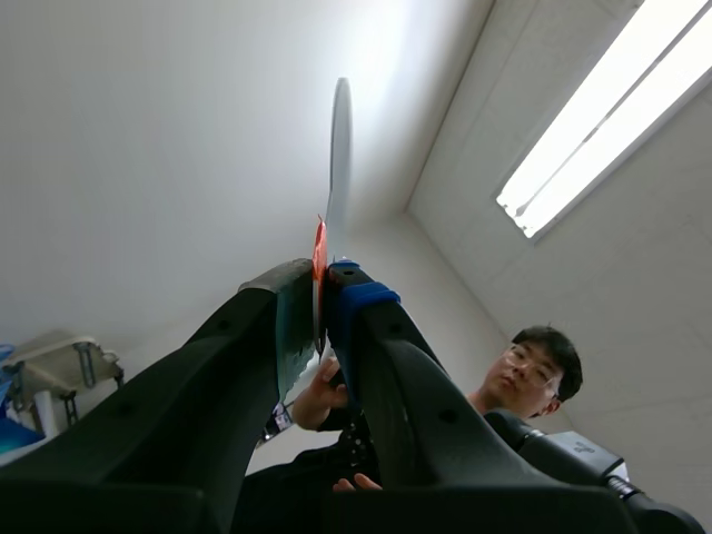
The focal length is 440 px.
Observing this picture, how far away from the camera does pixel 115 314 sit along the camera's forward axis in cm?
206.1

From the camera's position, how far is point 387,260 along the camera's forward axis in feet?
9.460

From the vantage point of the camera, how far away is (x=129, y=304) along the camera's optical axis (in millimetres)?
2058

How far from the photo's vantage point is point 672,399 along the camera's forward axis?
73.06 inches

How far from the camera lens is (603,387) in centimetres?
220.5

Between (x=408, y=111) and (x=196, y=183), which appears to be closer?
(x=196, y=183)

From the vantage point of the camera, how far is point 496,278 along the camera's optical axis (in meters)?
2.510

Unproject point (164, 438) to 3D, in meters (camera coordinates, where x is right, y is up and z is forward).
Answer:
(-0.029, -0.026, 0.063)

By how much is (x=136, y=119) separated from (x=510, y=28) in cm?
130.9

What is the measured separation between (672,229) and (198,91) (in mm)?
1588

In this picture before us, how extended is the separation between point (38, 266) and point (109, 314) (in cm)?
58.0

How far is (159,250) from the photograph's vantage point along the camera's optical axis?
182.2 centimetres

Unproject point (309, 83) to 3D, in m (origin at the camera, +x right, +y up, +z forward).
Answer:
(-0.180, 0.608, 1.463)

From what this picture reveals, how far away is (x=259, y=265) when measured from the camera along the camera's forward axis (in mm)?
2448

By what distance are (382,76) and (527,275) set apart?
4.133ft

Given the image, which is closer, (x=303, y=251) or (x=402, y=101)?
(x=402, y=101)

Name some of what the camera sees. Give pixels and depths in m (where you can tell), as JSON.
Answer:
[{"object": "person", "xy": [534, 374]}, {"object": "ceiling light", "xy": [602, 121], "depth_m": 1.463}, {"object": "thin pale rod", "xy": [338, 156]}]

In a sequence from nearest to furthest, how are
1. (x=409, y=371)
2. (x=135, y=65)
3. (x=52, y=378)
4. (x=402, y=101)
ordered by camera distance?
(x=409, y=371) → (x=135, y=65) → (x=402, y=101) → (x=52, y=378)
